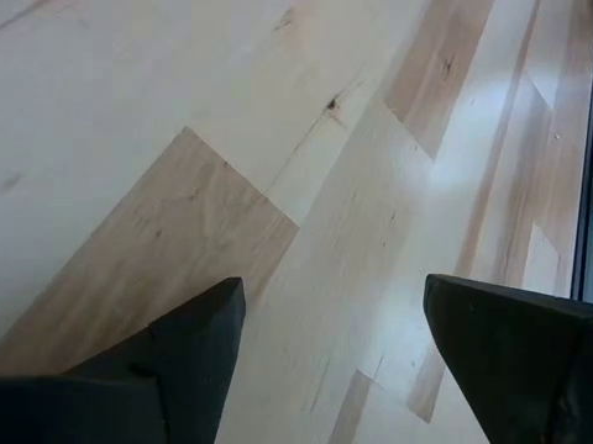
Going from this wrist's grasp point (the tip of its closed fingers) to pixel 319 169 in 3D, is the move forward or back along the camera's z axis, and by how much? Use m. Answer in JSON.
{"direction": "forward", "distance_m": 0.034}

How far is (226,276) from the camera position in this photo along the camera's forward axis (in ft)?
0.370

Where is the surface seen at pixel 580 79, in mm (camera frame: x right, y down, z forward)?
(246, -124, 346)

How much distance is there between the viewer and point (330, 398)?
0.128 m

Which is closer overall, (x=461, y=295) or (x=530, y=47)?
(x=461, y=295)

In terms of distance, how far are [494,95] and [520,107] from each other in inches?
1.40

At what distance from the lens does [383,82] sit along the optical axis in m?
0.176

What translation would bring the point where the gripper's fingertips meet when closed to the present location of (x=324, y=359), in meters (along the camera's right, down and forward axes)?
(0.000, 0.025, 0.020)

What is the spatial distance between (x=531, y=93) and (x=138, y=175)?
11.14 inches

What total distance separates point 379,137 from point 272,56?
56 mm

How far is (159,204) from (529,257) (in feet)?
0.710

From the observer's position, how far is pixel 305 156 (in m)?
0.141

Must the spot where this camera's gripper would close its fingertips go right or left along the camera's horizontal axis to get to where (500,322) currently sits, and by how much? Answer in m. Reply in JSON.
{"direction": "right", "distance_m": 0.027}

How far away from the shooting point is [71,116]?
9.4 cm

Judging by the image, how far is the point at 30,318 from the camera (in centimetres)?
8.2

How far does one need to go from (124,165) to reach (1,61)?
1.31 inches

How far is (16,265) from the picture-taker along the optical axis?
0.270 ft

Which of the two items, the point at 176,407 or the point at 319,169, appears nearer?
the point at 176,407

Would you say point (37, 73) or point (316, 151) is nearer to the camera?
point (37, 73)

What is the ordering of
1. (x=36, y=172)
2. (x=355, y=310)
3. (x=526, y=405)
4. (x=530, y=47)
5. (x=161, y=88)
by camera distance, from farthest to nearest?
(x=530, y=47), (x=355, y=310), (x=161, y=88), (x=36, y=172), (x=526, y=405)

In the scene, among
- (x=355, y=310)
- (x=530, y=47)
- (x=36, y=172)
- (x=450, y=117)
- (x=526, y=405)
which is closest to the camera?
(x=526, y=405)

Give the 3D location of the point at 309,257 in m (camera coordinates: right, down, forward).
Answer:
(0.004, 0.012, 0.133)

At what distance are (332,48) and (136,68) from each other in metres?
0.083

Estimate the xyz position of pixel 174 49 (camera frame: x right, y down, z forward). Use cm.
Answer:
(-3.5, -5.0, 11.5)

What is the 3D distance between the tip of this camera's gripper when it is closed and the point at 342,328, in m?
0.033

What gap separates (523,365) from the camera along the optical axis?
6.5 cm

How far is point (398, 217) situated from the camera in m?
0.166
